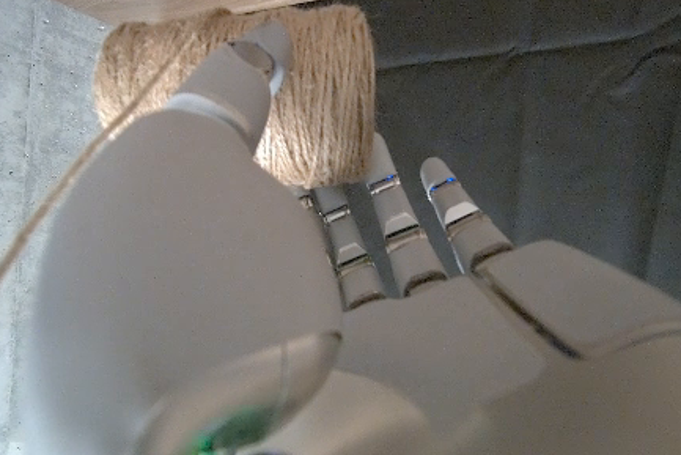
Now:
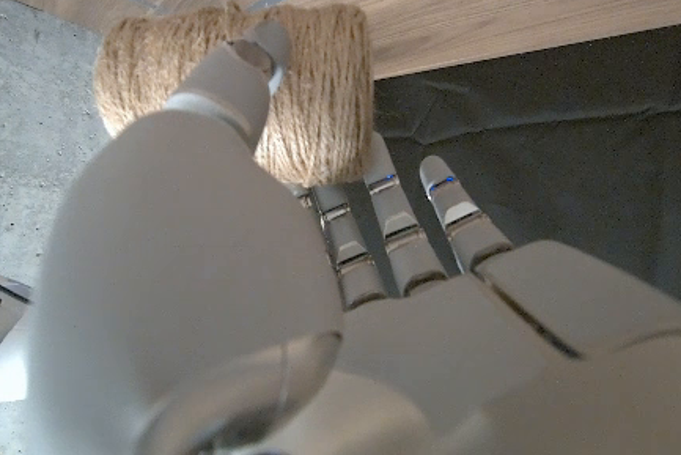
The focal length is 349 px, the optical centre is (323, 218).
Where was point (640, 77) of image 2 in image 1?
[505, 16]
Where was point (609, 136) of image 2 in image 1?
[478, 78]
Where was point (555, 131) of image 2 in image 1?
[429, 74]
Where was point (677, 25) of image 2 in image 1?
out of view
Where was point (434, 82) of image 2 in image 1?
hidden
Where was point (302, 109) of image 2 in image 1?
moved
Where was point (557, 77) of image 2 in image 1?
[431, 15]
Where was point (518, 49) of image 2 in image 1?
out of view
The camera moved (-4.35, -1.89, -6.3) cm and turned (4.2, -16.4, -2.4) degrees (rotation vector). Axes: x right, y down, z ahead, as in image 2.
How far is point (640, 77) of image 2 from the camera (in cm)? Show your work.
Match in image 1: (505, 16)
Lens distortion: small, but non-square pixels can throw off triangulation
Estimated depth ≈ 35.2 cm
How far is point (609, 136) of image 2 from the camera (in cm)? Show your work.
Match in image 1: (478, 78)
Lens distortion: small, but non-square pixels can throw off triangulation
Estimated depth ≈ 36.7 cm
